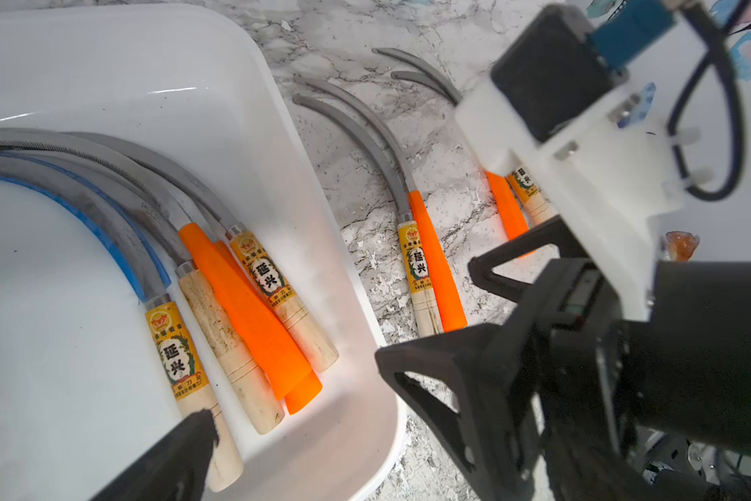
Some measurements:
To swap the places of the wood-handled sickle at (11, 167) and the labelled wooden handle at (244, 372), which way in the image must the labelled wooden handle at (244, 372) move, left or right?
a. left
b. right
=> a
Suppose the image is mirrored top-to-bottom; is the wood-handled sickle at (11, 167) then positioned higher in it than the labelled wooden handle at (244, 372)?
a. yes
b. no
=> b
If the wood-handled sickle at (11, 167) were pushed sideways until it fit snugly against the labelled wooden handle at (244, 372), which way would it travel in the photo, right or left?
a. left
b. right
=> b
